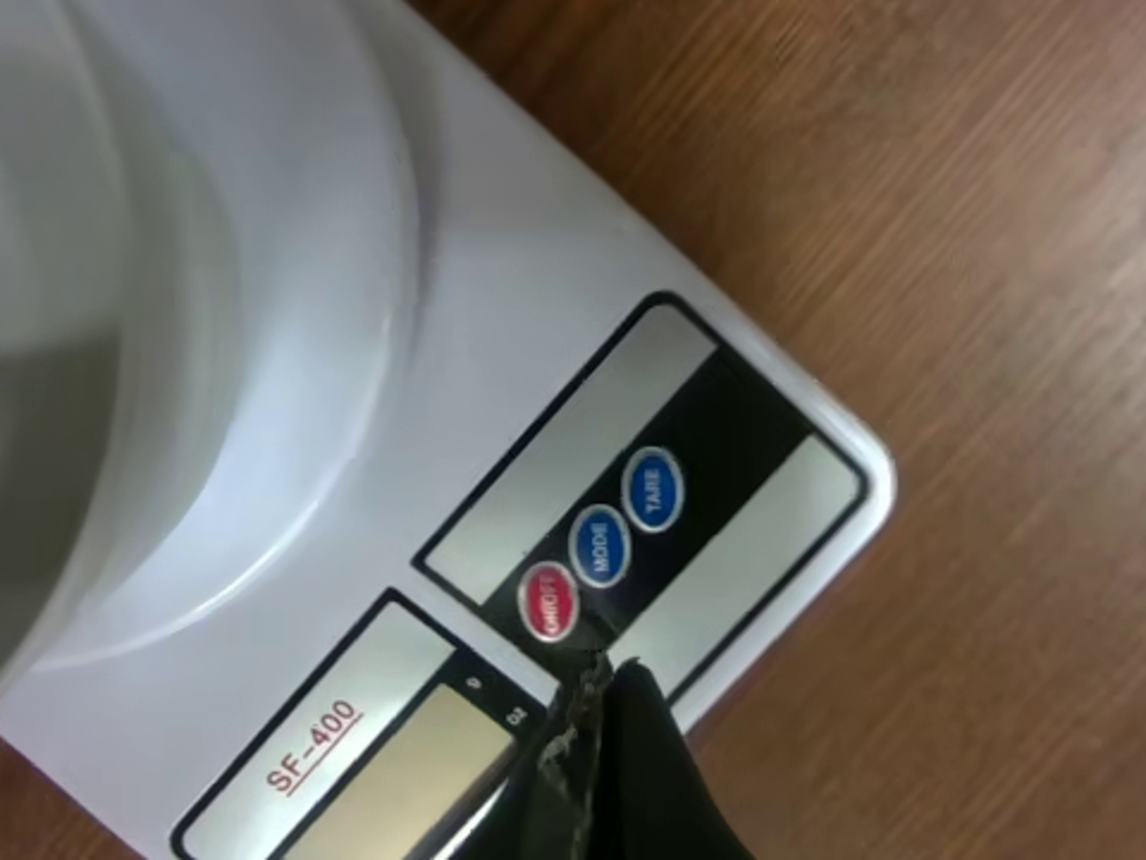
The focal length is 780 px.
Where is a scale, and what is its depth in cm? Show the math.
Position in the image: (605, 486)
Edge pixels: (28, 756), (578, 162)
Apparent size = √((578 − 28)² + (756 − 162)²) = 810 px
Real size ≈ 15.0 cm
Distance from the camera = focal length × real size ÷ apparent size = 780 × 15.0 ÷ 810 = 14.4 cm
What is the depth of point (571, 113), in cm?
15.5
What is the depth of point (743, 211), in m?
0.156
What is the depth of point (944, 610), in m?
0.162
